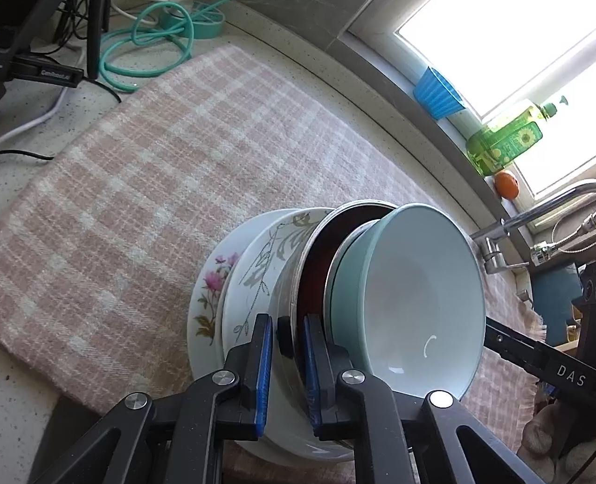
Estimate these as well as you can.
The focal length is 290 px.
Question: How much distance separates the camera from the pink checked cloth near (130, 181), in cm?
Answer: ~19.6cm

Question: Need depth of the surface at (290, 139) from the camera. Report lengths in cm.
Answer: ~30.8cm

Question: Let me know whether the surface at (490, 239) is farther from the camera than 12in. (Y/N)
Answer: Y

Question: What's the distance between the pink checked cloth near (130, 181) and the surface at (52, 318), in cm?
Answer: ~12.1cm

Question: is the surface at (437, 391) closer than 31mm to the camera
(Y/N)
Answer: N

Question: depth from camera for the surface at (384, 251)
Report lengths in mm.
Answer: ~143mm

